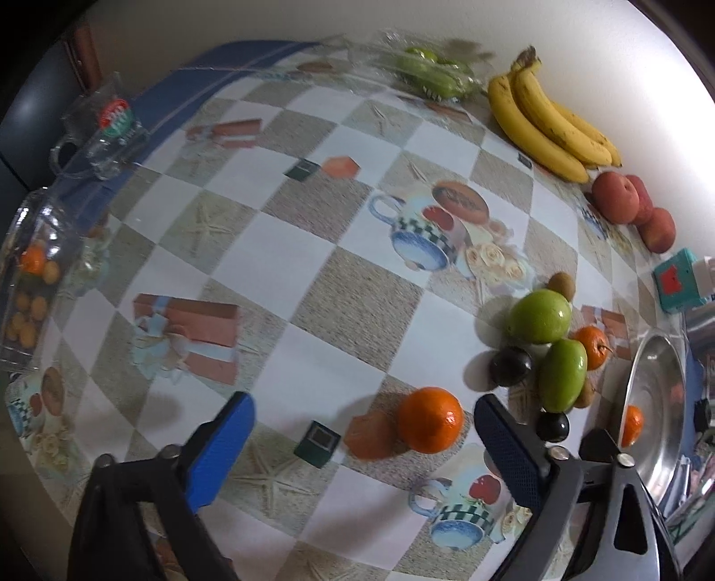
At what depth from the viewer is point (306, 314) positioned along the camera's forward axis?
168mm

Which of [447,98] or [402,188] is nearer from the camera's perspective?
[402,188]

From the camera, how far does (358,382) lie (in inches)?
6.27

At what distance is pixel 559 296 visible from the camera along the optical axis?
15.4 centimetres

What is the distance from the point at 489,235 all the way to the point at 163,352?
0.26 meters

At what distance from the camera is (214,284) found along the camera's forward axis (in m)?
0.17

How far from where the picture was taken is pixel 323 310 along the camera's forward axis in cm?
17.0

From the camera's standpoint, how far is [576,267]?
0.20 meters

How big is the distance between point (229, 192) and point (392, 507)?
256mm

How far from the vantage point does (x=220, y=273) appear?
169 millimetres

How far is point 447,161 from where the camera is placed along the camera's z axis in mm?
219

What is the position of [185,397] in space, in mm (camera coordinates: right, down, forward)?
(-113, 53, 144)

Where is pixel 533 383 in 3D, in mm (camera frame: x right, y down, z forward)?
(127, 51, 171)

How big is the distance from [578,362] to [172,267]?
0.30 meters

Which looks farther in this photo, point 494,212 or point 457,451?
point 494,212

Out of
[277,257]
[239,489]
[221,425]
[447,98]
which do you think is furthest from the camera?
[447,98]

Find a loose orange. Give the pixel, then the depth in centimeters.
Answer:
[430, 420], 12.7 centimeters

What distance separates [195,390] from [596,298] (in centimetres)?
34.9
